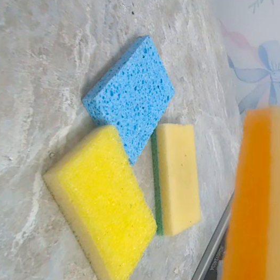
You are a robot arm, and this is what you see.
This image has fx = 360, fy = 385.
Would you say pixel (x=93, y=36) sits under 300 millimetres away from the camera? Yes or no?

no

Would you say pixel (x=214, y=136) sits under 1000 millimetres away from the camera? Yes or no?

yes

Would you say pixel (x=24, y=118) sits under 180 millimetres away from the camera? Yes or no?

no

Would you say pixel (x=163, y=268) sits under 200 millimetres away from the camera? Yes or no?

no

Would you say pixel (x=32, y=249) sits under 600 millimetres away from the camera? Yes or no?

yes

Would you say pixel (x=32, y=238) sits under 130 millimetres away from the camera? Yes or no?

no

